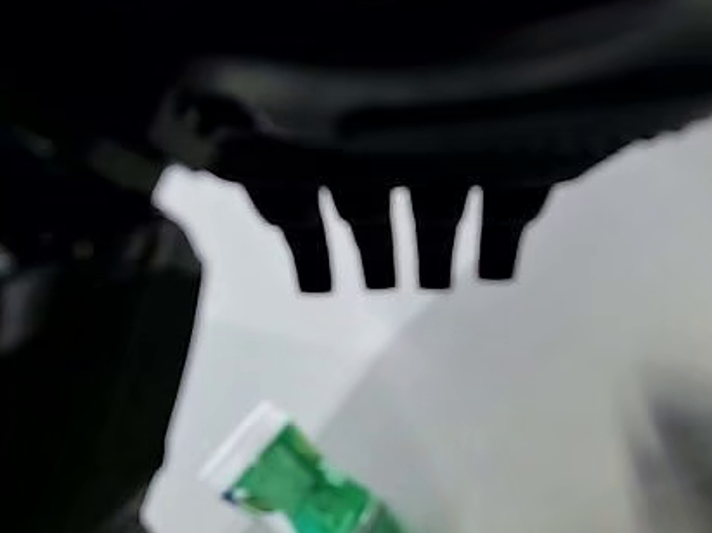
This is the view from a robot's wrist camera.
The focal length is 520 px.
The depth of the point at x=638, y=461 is 111 mm.
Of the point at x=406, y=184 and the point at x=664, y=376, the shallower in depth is the point at x=406, y=184.
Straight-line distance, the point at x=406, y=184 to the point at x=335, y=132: 19 mm.
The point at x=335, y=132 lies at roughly 64 mm from the camera.
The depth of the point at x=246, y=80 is 57 mm.
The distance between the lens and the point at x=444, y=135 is 66 mm.
